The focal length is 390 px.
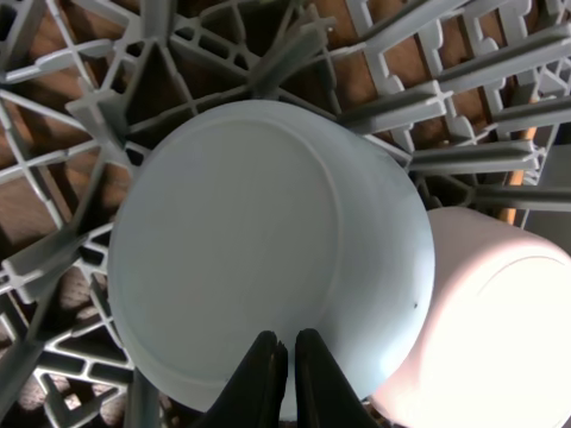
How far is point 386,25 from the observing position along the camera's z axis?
0.21 m

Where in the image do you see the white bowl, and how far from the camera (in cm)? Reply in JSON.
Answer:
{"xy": [507, 321], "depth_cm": 15.1}

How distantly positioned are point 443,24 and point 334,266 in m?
0.20

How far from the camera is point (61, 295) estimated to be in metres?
0.18

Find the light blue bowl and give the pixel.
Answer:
(256, 238)

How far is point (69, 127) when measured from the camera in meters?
0.18

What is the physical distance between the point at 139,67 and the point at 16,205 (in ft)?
0.28

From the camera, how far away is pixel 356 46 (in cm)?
21.5

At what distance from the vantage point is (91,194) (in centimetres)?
17.6

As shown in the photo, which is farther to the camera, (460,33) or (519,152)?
(460,33)

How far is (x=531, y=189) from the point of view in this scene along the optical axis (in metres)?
0.21

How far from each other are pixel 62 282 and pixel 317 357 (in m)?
0.15

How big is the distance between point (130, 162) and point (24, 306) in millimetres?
80

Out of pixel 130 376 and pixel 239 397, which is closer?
pixel 239 397

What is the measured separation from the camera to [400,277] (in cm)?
11.5

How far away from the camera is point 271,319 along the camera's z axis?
107 millimetres

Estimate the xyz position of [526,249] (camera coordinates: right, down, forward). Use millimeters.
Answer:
(98, 14, 156)

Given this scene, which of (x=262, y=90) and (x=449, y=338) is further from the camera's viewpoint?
(x=262, y=90)

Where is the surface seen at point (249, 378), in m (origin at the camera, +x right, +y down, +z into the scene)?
(-0.007, 0.029, 0.069)
